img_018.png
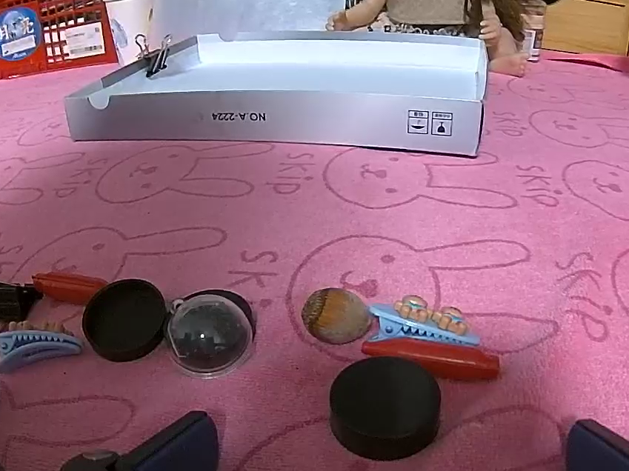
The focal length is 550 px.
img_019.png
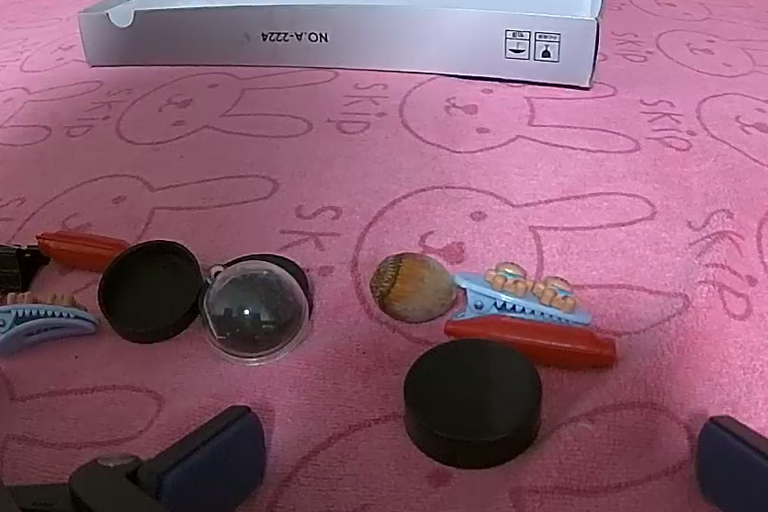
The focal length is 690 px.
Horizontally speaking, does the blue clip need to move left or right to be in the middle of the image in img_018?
left

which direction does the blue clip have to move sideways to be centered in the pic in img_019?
right

